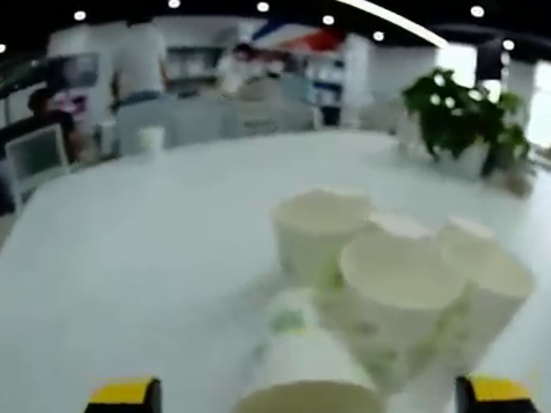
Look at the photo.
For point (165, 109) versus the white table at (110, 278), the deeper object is point (165, 109).
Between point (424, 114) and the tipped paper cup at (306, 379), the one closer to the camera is the tipped paper cup at (306, 379).
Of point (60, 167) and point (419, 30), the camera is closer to point (60, 167).
